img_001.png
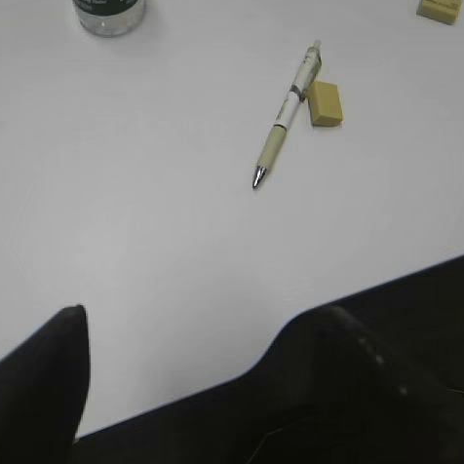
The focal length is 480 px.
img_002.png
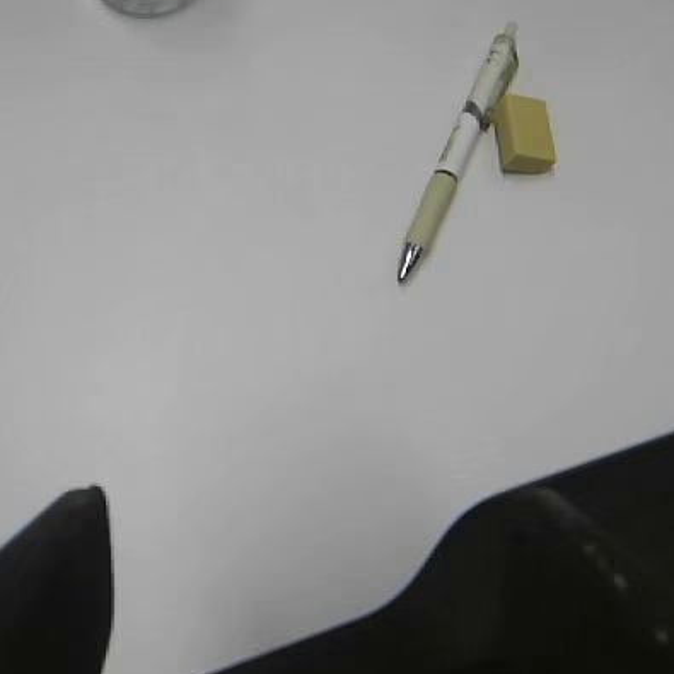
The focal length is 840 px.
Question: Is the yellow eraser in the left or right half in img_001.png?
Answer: Right.

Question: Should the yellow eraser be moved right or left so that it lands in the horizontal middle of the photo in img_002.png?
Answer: Left.

